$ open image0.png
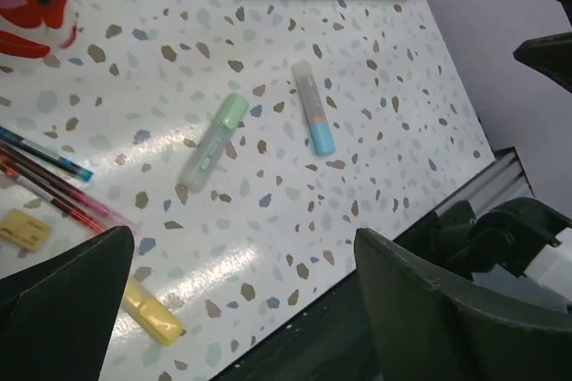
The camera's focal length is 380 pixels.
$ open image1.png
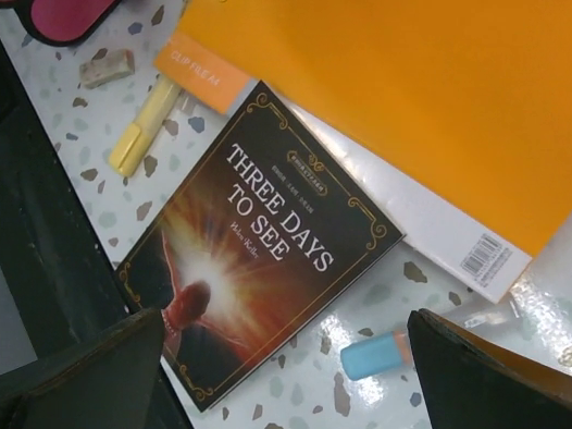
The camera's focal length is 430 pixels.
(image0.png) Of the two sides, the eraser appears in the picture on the left.
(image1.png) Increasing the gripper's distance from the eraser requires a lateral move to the right.
